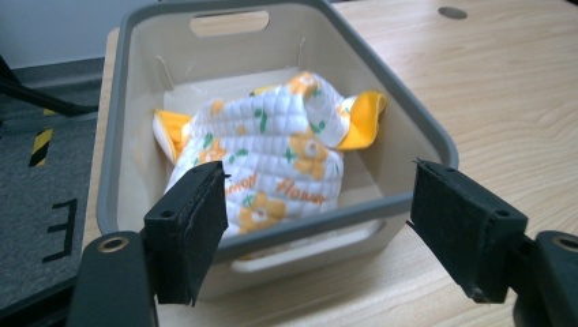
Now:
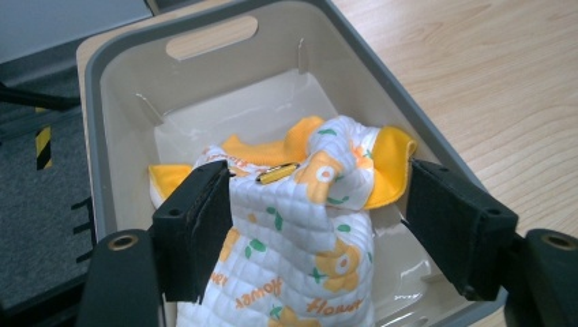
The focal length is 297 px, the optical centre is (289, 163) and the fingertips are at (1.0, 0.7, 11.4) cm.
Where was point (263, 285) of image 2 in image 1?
[241, 181]
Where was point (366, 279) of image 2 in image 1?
[331, 182]
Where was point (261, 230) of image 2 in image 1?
[247, 140]
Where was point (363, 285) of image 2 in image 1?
[328, 185]
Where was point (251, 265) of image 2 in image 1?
[233, 167]
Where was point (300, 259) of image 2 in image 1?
[277, 145]
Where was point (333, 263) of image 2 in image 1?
[303, 144]
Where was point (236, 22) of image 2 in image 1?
[251, 15]
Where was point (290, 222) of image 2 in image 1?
[273, 116]
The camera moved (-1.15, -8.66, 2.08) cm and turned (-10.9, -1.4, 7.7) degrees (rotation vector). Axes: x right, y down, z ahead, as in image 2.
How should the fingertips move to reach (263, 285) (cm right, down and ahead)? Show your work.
Match in image 1: (241, 181)
Lens distortion: small
With the camera's turn undone = (241, 181) rotated by (10.9, 1.4, -7.7) degrees = (247, 130)
Parallax in y = 130 - 285 = -155 px
Pixels from centre = 130 - 163 = -33 px
Depth = (focal length × move down - pixels from centre × move ahead) / parallax = (297 × (-8.66) - (-33) × 2.08) / (-155) = (-2572.02 - (-68.64)) / (-155) = -2503.38 / (-155) = 16.2 cm
Right of the camera = (x - centre x) × depth / focal length = (263 - 289) × 16.2 / 297 = -1.4 cm
Down from the camera = (y - centre y) × depth / focal length = (285 - 163) × 16.2 / 297 = 6.7 cm
Offset = (right, down, depth) - fingertips = (-1.4, 6.7, 16.2) - (1.0, 0.7, 11.4) = (-2.4, 6.0, 4.8) cm
Is that point where the fingertips would close? no
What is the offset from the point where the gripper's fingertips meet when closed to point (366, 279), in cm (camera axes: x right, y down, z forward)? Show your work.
Match in image 1: (331, 182)
Lens distortion: small
With the camera's turn undone = (331, 182) rotated by (10.9, 1.4, -7.7) degrees = (337, 119)
Parallax in y = 119 - 279 = -160 px
Pixels from centre = 119 - 163 = -44 px
Depth = (focal length × move down - pixels from centre × move ahead) / parallax = (297 × (-8.66) - (-44) × 2.08) / (-160) = (-2572.02 - (-91.52)) / (-160) = -2480.5 / (-160) = 15.5 cm
Right of the camera = (x - centre x) × depth / focal length = (366 - 289) × 15.5 / 297 = 4.0 cm
Down from the camera = (y - centre y) × depth / focal length = (279 - 163) × 15.5 / 297 = 6.1 cm
Offset = (right, down, depth) - fingertips = (4.0, 6.1, 15.5) - (1.0, 0.7, 11.4) = (3.0, 5.4, 4.1) cm
Is that point where the fingertips would close? no
